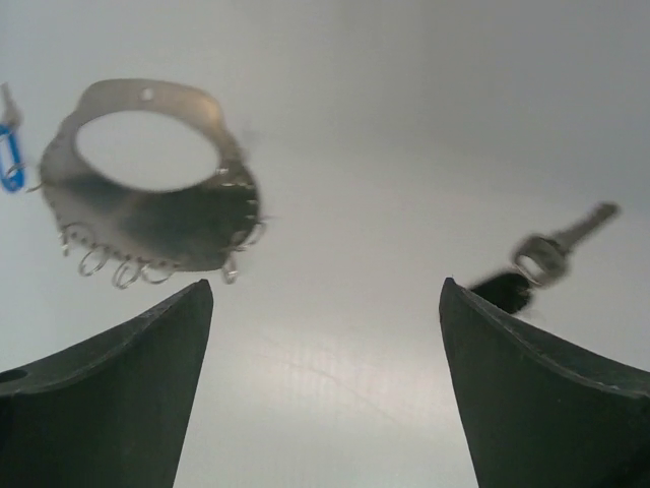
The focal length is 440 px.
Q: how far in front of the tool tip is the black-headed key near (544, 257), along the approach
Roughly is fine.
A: 5 cm
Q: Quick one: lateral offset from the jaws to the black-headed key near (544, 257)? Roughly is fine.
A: 11 cm to the right
